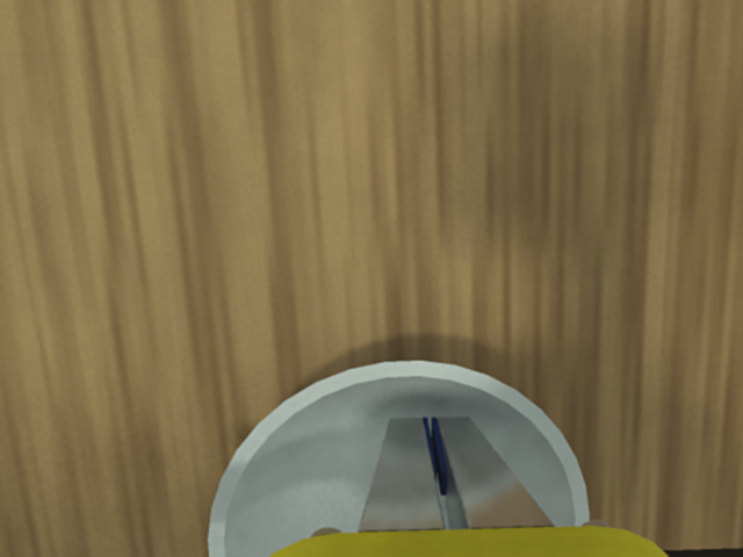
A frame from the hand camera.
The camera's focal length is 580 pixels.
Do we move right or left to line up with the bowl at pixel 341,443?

Left, no doubt.

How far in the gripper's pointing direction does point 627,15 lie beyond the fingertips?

Still 12 mm.

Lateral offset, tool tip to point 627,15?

41 mm to the right to line up with point 627,15.

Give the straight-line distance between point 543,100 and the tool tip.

I estimate 73 mm.

